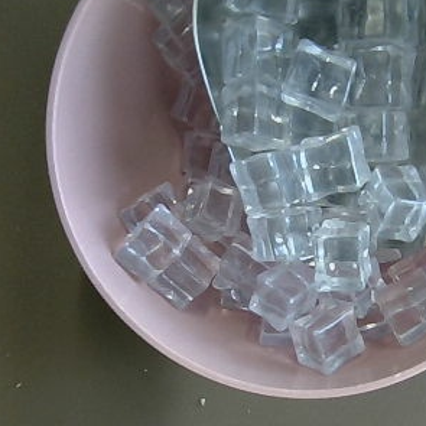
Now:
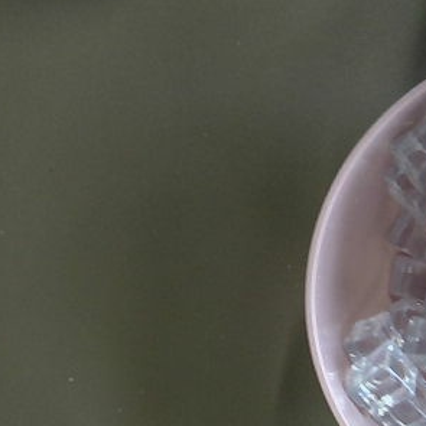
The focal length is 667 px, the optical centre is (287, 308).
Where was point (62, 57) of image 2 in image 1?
out of view
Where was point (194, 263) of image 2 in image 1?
out of view
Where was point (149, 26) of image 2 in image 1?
out of view
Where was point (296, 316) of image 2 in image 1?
hidden
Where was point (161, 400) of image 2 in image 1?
out of view
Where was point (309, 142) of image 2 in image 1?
hidden
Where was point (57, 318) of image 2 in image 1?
out of view
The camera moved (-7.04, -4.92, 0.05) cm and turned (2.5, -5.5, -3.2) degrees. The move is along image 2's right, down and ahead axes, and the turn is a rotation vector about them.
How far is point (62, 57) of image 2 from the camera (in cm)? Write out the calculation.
In image 1: out of view, so can't triangulate
Depth ~ 36.4 cm
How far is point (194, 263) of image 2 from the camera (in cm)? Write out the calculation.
In image 1: out of view, so can't triangulate
Depth ~ 36.5 cm
